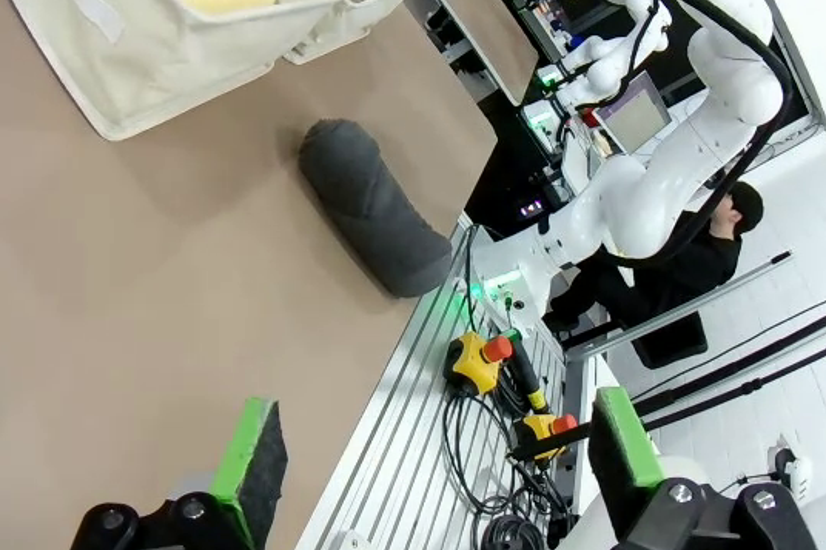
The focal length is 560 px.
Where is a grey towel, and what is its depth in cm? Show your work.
Location: (372, 204)
Opposite edges: (312, 127), (431, 288)
Size in pixels = √((431 - 312)² + (288 - 127)²) = 200 px
Real size ≈ 20.8 cm
Depth = focal length × real size / size in pixels = 560 × 20.8 / 200 = 58.2 cm
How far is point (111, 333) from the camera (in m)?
0.326
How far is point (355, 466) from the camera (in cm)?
64.3
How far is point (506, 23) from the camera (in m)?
2.401
